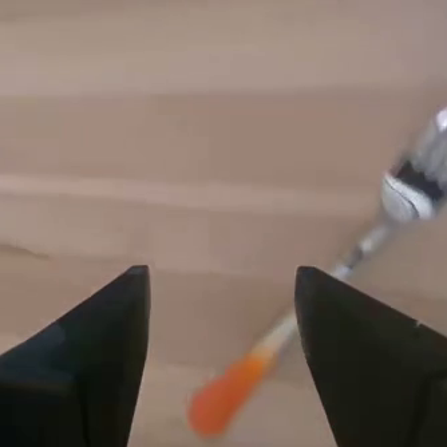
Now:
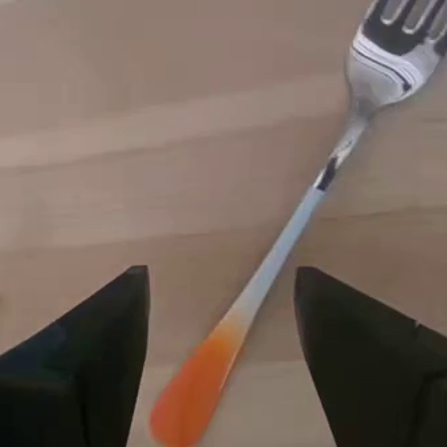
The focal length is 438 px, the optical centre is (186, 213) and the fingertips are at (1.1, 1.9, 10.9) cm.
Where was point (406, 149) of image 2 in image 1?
[412, 254]
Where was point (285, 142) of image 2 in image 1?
[328, 229]
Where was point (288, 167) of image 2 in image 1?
[327, 246]
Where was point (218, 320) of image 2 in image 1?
[254, 346]
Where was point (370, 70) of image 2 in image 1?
[393, 197]
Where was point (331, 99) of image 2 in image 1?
[364, 209]
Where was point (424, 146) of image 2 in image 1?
[426, 255]
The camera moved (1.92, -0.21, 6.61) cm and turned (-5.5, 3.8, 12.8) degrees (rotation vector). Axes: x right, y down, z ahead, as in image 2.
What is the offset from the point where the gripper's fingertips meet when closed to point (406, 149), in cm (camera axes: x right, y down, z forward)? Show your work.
In image 1: (412, 254)
Lens distortion: small
Corrected for the turn = (412, 254) rotated by (5.5, -3.8, -12.8) degrees = (376, 165)
Shift in x = 376 - 406 = -30 px
Pixels from centre = 376 - 186 = 190 px
Depth = (focal length * move right - pixels from centre * move ahead) / shift = (438 * 1.92 - 190 * 6.61) / (-30) = (840.96 - 1255.9) / (-30) = -414.94 / (-30) = 13.8 cm
Right of the camera = (x - centre x) * depth / focal length = (406 - 186) * 13.8 / 438 = 6.9 cm
Down from the camera = (y - centre y) * depth / focal length = (149 - 213) * 13.8 / 438 = -2.0 cm
From the fingertips = (right, down, depth) - fingertips = (6.9, -2.0, 13.8) - (1.1, 1.9, 10.9) = (5.8, -3.9, 2.9) cm
Would closing now pinch that exact spot? no
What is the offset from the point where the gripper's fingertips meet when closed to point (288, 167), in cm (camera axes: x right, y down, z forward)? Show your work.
In image 1: (327, 246)
Lens distortion: small, but the shift is too small to rely on once the turn is undone
Depth by eye: about 14.3 cm
Right of the camera = (x - centre x) * depth / focal length = (288 - 186) * 14.3 / 438 = 3.3 cm
Down from the camera = (y - centre y) * depth / focal length = (167 - 213) * 14.3 / 438 = -1.5 cm
From the fingertips = (right, down, depth) - fingertips = (3.3, -1.5, 14.3) - (1.1, 1.9, 10.9) = (2.2, -3.4, 3.4) cm
Would closing now pinch that exact spot? no
